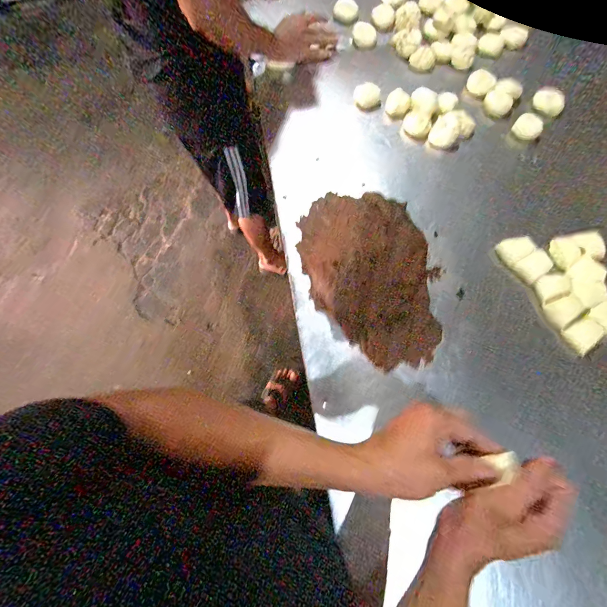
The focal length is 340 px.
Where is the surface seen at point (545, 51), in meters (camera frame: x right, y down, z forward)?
(0.552, -0.574, 0.766)

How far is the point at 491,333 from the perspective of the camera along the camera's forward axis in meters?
0.57

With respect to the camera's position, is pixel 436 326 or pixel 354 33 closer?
pixel 436 326

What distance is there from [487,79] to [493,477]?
0.83 meters

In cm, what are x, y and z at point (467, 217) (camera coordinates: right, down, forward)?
(32.3, -17.1, 66.4)

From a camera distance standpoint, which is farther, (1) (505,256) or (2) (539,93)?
(2) (539,93)

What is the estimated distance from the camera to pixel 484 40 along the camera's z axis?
0.82 m

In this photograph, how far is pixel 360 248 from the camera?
0.56 m

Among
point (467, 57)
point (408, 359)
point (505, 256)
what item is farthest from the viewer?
point (467, 57)

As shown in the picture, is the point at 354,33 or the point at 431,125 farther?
the point at 354,33

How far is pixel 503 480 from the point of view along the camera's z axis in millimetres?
296

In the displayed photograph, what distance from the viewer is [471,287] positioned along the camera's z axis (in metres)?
0.60

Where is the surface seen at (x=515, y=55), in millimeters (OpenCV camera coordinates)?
(504, -589, 797)

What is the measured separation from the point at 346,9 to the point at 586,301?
2.804 feet

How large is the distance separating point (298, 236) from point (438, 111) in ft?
1.33

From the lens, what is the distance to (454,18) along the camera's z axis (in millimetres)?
811

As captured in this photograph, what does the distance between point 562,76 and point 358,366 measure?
0.77 meters

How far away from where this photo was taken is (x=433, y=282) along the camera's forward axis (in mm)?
607

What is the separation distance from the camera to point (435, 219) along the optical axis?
2.177ft

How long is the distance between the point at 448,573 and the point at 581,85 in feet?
3.01

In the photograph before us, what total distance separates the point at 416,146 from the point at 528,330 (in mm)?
431

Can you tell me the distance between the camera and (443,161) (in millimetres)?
704

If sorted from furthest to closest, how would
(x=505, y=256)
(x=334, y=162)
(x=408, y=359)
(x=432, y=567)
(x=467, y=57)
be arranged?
(x=467, y=57)
(x=334, y=162)
(x=505, y=256)
(x=408, y=359)
(x=432, y=567)
